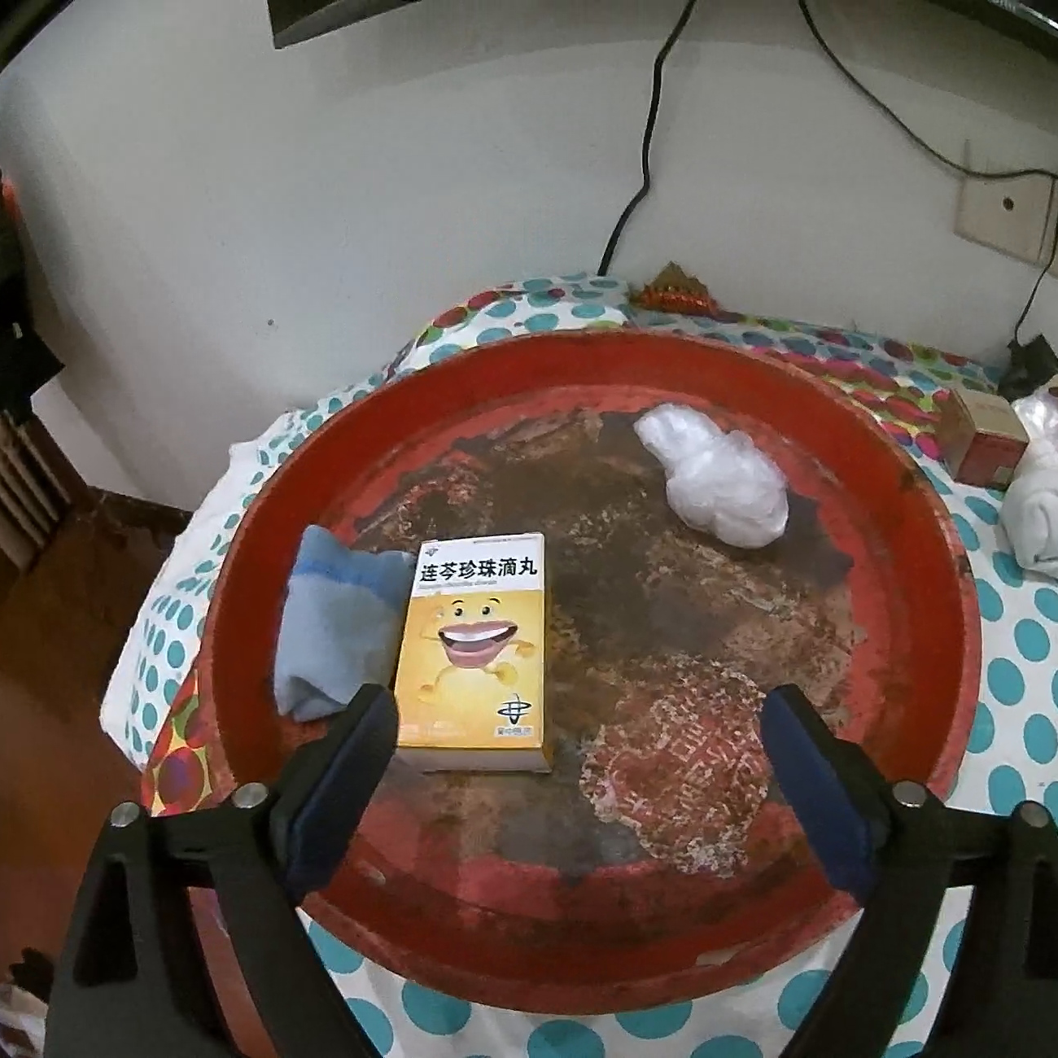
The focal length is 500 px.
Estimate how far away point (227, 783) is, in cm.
12.6
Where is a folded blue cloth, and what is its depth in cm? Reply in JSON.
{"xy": [334, 623], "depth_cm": 16.6}
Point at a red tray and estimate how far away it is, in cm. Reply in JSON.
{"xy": [948, 570], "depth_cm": 16.1}
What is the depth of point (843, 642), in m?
0.185
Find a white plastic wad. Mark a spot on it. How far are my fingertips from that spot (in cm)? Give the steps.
Where the fingertips would meet: at (577, 683), depth ≈ 13.1 cm
White plastic wad: at (716, 481), depth ≈ 20.0 cm
Ahead = object depth - fingertip depth = 20.0 - 13.1 = 6.9 cm
Right of the fingertips ≈ 5.7 cm
Down from the fingertips ≈ -6.4 cm
Straight-line distance = √(ahead² + right² + down²) = √(6.9² + 5.7² + (-6.4)²) = 11.0 cm
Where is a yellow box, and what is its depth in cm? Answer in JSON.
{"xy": [476, 644], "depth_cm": 16.7}
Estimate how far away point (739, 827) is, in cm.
14.6
